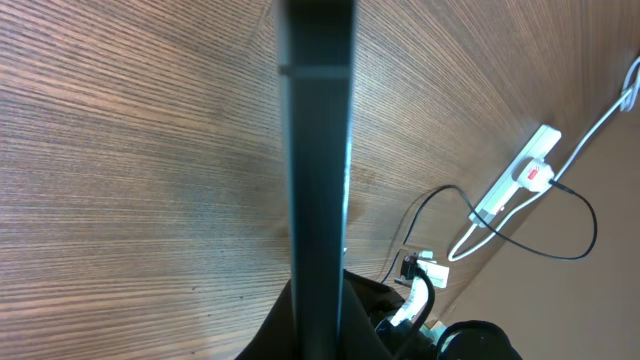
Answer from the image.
Which sits further from the lens, the spot at pixel 159,214 or the spot at pixel 377,145?
(A) the spot at pixel 159,214
(B) the spot at pixel 377,145

(B)

Find the real distance, not the image one, between the spot at pixel 233,37 and the spot at pixel 510,154.
(A) 101.8 centimeters
(B) 51.0 centimeters

(B)

Depth of the spot at pixel 193,175 from the viewer?
(A) 82.8 centimeters
(B) 34.2 centimeters
(C) 22.0 centimeters
(D) 53.2 centimeters

(C)

